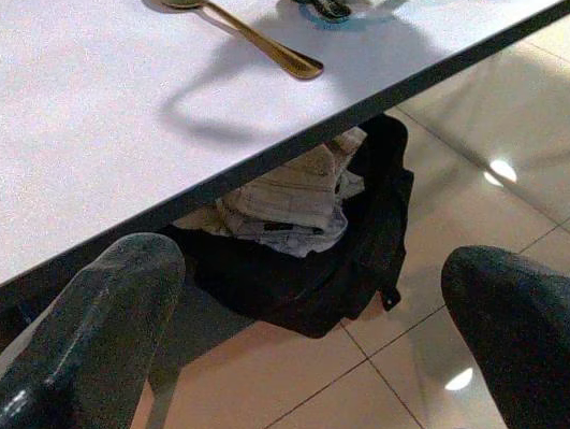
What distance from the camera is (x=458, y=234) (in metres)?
0.99

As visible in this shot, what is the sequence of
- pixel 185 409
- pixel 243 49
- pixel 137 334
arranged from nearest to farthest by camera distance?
pixel 137 334 < pixel 243 49 < pixel 185 409

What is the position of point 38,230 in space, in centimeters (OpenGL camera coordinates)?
(-11.3, -0.7, -19.5)

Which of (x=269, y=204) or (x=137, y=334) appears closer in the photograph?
(x=137, y=334)

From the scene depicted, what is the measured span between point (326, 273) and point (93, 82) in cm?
61.4

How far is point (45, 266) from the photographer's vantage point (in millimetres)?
185

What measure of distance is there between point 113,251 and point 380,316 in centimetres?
86.2

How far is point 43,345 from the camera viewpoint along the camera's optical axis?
0.195 ft

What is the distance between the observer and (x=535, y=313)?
7.2 cm

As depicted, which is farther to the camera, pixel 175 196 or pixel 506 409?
pixel 175 196

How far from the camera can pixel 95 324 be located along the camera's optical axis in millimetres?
63

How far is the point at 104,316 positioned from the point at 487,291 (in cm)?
7.0

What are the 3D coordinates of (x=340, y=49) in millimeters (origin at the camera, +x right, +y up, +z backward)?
(34, 100, -265)

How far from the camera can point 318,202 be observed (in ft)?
2.67

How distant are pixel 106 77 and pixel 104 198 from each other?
0.10 meters

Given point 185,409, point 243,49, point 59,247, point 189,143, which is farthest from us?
point 185,409

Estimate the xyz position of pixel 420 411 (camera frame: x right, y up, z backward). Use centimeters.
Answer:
(24.7, -35.9, -79.4)

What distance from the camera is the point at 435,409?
79.4cm

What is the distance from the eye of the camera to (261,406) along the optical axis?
807mm

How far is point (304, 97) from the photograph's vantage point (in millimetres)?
240

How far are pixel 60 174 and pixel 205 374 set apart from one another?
0.71 meters

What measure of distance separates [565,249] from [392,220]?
0.39 meters

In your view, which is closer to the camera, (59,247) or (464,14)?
(59,247)
